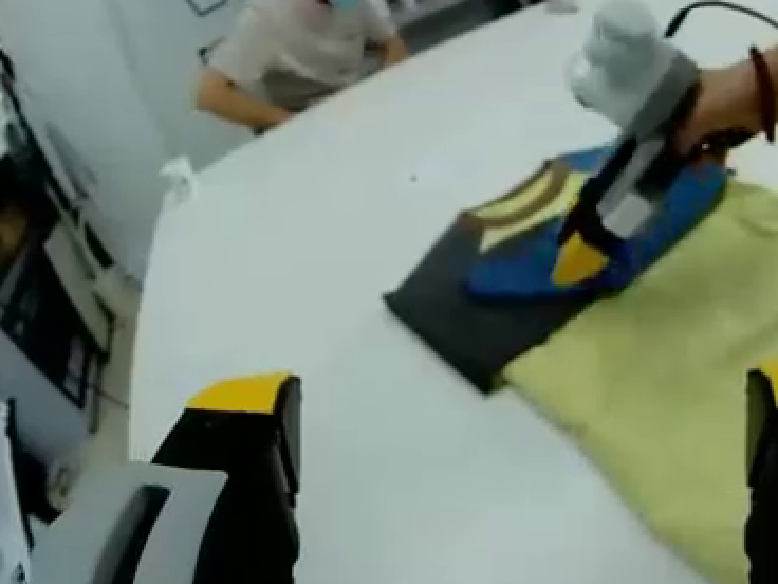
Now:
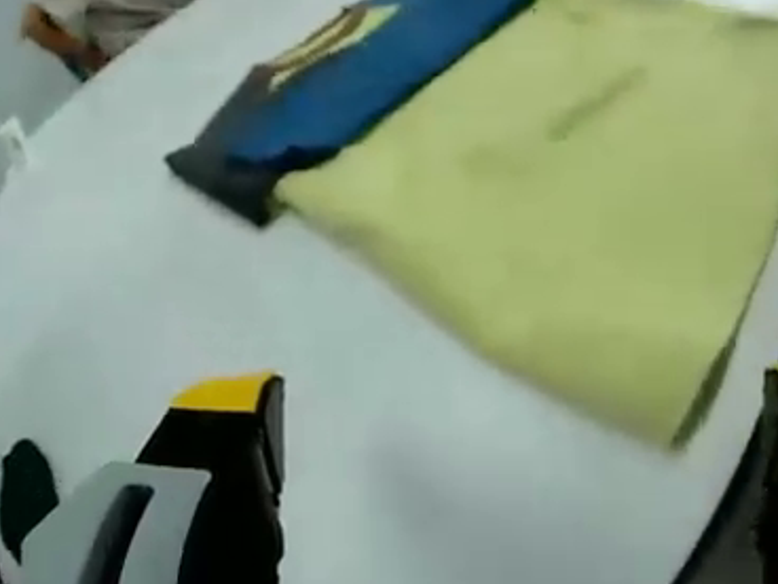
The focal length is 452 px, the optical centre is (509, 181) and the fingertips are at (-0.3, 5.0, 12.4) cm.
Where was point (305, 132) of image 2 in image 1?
[517, 306]
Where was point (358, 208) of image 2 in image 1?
[572, 402]
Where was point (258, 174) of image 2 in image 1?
[478, 341]
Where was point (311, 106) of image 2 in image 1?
[521, 278]
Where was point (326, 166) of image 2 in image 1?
[540, 350]
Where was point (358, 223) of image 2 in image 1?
[574, 418]
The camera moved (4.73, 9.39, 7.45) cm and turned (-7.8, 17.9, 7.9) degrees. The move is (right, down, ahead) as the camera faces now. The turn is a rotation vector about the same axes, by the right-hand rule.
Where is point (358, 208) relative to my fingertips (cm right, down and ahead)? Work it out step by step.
Match in image 1: (572, 402)
Lens distortion: too large to triangulate
Estimated depth ~ 21.8 cm
Right of the camera ~ -7.6 cm
Down from the camera ~ 1.4 cm
From the fingertips = (right, down, depth) - fingertips = (-7.6, 1.4, 21.8) - (-0.3, 5.0, 12.4) = (-7.3, -3.6, 9.4) cm
Between the fingers? no
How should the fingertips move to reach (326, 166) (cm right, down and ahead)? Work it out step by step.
Match in image 1: (540, 350)
Lens distortion: too large to triangulate
Estimated depth ~ 24.7 cm
Right of the camera ~ -10.6 cm
Down from the camera ~ -0.9 cm
From the fingertips = (right, down, depth) - fingertips = (-10.6, -0.9, 24.7) - (-0.3, 5.0, 12.4) = (-10.3, -5.9, 12.3) cm
Between the fingers? no
